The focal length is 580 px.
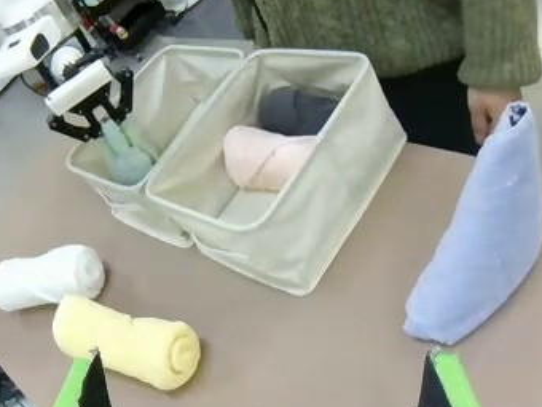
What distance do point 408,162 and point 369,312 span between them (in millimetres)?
224

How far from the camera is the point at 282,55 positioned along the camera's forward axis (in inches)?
31.62

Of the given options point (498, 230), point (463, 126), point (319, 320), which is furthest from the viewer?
point (463, 126)

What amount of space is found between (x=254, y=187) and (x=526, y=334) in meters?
0.437

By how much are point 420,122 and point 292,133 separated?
218 millimetres

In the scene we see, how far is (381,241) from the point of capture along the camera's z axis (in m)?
0.705

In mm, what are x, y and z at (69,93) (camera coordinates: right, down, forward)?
(-225, -123, 613)

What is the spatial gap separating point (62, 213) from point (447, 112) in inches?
28.19

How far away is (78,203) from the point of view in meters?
1.053

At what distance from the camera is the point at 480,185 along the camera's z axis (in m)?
0.513

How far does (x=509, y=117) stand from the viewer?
492 millimetres

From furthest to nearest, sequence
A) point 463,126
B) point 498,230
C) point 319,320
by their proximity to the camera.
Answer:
point 463,126 → point 319,320 → point 498,230

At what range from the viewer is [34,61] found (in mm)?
608

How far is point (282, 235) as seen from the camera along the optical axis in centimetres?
64.2

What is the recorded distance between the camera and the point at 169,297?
80.8 centimetres

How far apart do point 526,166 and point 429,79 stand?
0.362 meters

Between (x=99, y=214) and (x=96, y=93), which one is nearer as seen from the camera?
(x=96, y=93)

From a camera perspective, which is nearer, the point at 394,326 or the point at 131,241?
the point at 394,326

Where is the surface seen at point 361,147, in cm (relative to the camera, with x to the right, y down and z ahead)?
(11.2, -6.9, 71.1)

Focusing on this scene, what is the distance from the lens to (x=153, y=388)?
2.358 ft

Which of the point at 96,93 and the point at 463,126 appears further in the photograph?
the point at 463,126

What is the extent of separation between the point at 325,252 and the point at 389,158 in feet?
0.529

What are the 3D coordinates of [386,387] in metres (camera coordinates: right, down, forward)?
(0.124, 0.195, 0.590)
